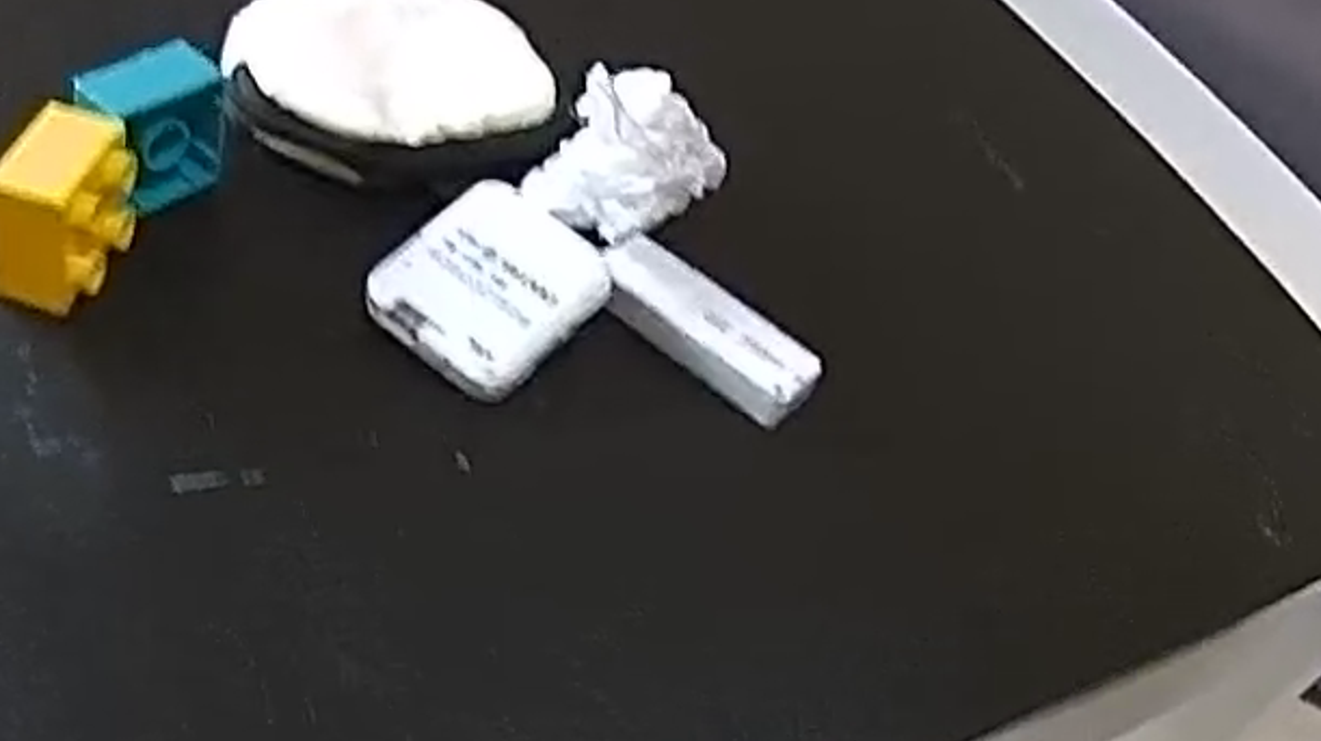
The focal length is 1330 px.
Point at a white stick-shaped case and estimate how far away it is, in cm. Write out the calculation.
Pixel: (718, 331)
Opposite edges: (601, 254), (803, 402)
Size in the image = √((803 − 601)² + (402 − 254)²) = 250 px
True size ≈ 5.9 cm
Distance from the camera = focal length × true size / size in the image = 1330 × 5.9 / 250 = 31.4 cm
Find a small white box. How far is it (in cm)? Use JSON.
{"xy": [491, 294], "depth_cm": 28.9}
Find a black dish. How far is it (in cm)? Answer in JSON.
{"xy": [383, 78], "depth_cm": 32.4}
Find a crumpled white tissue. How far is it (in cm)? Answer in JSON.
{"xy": [643, 154], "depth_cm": 30.2}
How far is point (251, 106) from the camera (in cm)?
31.3
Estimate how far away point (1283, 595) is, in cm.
30.5
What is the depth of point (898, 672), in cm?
26.2
